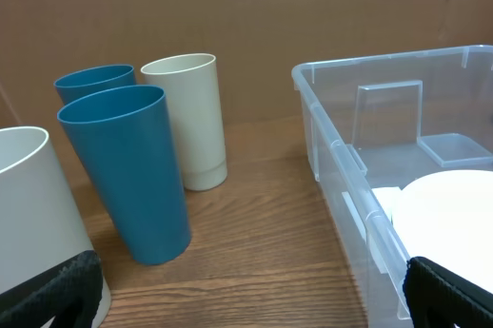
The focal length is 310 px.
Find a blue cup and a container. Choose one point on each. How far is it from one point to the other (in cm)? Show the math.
Blue cup: at (114, 122), depth ≈ 23.1 cm
Container: at (404, 123), depth ≈ 46.2 cm
Difference in the image plane ≈ 32.9 cm
Depth difference = 46.2 - 23.1 = 23.1 cm
Total distance = √(difference in the image plane² + depth difference²) = √(32.9² + 23.1²) = 40.2 cm
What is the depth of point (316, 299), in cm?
26.7
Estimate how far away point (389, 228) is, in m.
0.15
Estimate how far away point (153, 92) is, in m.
0.29
